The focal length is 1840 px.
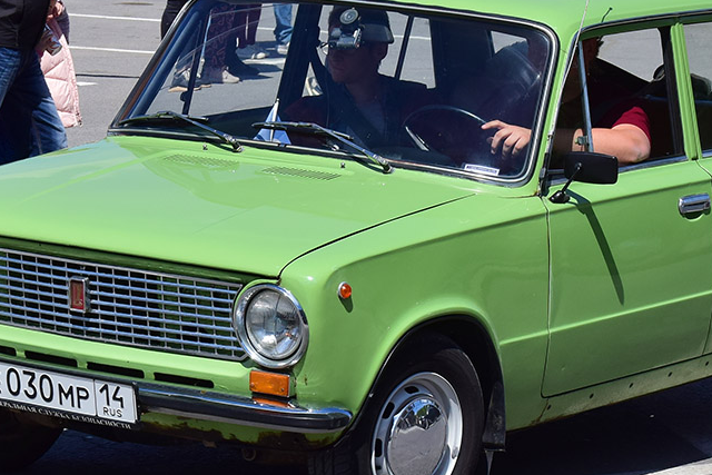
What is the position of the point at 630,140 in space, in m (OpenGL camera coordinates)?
(0.92, 0.32, -6.17)

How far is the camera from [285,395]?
5.00 m

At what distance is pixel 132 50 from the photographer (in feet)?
54.5

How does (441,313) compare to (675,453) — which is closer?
(441,313)

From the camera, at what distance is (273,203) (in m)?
5.38

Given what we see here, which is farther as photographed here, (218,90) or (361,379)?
(218,90)

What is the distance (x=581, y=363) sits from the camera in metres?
5.85

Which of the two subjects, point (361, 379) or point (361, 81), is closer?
point (361, 379)

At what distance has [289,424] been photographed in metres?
4.95

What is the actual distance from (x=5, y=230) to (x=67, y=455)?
1.27 m

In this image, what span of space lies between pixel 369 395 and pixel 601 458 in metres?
1.71

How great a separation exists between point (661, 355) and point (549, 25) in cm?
118

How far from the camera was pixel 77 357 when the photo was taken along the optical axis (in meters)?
5.28

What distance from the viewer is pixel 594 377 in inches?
234

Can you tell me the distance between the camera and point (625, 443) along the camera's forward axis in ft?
22.3

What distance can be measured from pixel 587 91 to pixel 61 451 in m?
2.20

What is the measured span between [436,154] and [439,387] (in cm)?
81

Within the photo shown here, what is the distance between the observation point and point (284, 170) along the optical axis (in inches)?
227

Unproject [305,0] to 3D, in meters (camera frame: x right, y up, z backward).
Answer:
(-0.17, 0.81, -6.24)

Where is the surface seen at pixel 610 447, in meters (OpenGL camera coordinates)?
(0.93, -0.77, -6.73)

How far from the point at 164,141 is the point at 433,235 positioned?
1316mm
